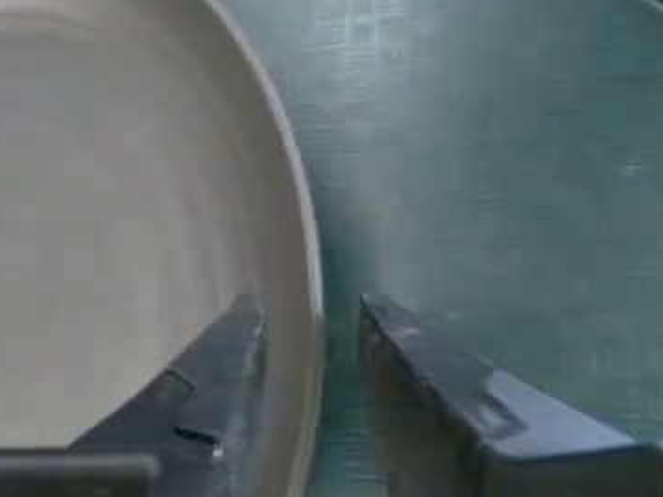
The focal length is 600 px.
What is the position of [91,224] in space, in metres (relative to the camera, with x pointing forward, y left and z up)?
(0.140, 0.059, 0.006)

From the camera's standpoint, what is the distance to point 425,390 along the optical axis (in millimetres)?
76

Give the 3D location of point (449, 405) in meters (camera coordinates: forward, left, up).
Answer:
(0.070, -0.013, -0.018)

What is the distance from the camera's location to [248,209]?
12.9 centimetres

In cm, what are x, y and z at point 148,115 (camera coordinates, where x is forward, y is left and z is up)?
(14.2, 4.5, 3.3)

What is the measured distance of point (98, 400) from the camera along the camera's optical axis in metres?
0.131

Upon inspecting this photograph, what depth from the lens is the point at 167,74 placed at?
5.49 inches

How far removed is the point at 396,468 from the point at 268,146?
0.069 m

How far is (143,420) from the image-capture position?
6.0cm

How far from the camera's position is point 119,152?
0.470ft

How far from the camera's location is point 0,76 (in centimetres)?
15.3

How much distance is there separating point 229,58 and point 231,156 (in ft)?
0.072

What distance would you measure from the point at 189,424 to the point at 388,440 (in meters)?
0.040

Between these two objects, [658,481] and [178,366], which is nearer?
[658,481]

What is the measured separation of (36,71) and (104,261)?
0.059 m

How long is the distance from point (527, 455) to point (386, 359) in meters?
0.033

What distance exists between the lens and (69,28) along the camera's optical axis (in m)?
0.148

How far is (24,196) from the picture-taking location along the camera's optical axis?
0.145 meters

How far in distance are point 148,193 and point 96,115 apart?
0.027 metres
